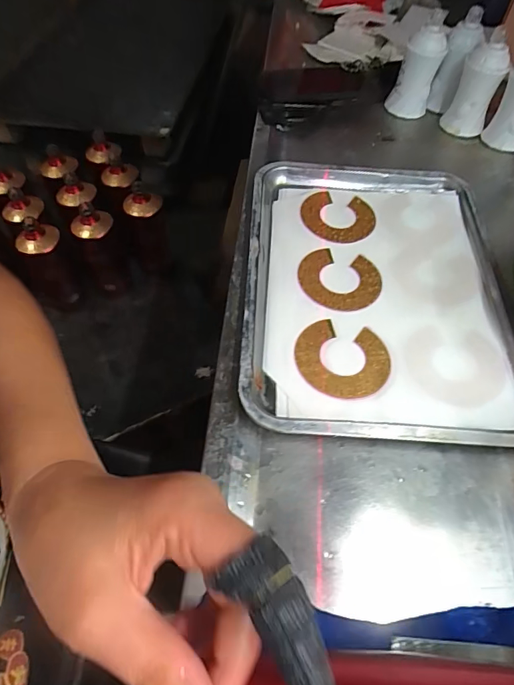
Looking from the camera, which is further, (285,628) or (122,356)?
(122,356)

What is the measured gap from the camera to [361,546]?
31.0 centimetres

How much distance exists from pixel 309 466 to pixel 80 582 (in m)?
0.213

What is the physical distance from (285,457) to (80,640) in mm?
211

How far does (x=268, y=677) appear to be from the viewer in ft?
0.633

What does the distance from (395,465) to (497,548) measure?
0.088 m

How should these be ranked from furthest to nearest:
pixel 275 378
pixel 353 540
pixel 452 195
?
pixel 452 195
pixel 275 378
pixel 353 540

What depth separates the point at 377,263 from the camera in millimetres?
466

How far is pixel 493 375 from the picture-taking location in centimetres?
39.0

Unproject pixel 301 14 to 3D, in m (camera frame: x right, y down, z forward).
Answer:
(0.092, -0.680, 0.920)

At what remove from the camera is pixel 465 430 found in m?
0.348

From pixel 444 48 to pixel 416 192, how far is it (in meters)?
0.227

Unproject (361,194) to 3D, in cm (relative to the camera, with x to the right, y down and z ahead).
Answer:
(12.6, -17.8, 53.2)

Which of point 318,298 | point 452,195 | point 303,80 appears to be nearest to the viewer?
point 318,298

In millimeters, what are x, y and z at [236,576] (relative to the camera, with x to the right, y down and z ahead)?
(-7, 81, 147)

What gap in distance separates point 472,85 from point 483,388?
0.445 meters

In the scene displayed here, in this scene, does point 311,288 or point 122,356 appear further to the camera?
point 122,356

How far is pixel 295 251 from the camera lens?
461mm

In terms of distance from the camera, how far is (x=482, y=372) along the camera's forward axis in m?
0.392

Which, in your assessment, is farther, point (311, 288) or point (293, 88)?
point (293, 88)

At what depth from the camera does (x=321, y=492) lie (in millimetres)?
330

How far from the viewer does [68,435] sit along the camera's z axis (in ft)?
0.737

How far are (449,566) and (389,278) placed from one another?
27.3 centimetres
